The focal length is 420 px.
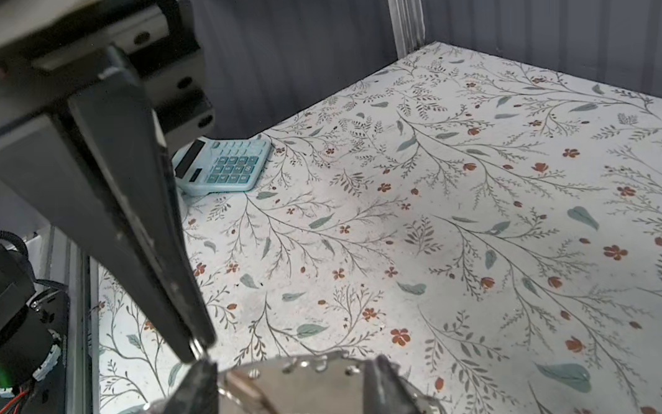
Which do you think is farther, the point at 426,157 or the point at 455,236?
the point at 426,157

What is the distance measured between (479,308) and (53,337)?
44.3 cm

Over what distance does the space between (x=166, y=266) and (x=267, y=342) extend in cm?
31.5

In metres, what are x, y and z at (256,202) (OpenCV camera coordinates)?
(-0.108, -0.008, 0.588)

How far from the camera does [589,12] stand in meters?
0.573

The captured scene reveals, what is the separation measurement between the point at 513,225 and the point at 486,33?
43.1 centimetres

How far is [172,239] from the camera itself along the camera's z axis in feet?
0.399

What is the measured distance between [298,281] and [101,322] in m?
0.239

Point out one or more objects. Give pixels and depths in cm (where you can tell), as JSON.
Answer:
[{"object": "keyring", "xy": [298, 379]}, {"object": "pale blue calculator", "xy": [226, 163], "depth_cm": 64.7}]

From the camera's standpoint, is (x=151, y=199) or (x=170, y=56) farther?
(x=170, y=56)

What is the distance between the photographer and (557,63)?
655mm

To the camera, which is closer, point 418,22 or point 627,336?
point 627,336

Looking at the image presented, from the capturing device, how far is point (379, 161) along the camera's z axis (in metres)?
0.585

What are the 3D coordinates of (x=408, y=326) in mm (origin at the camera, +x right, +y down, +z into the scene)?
(66, 95, 397)

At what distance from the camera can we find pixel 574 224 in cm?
43.3

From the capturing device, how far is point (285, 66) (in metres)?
0.781

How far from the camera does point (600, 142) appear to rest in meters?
0.505

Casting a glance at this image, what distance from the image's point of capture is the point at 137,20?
0.125m
